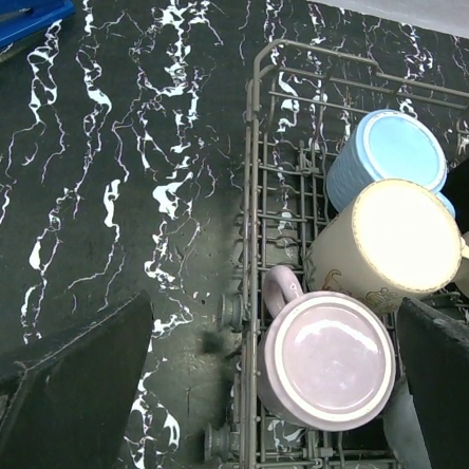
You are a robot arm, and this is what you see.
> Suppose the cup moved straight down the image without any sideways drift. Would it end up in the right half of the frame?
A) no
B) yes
B
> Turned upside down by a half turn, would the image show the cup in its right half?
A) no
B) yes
A
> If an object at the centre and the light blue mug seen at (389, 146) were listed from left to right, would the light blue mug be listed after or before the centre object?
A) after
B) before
A
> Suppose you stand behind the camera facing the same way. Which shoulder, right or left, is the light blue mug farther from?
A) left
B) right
A
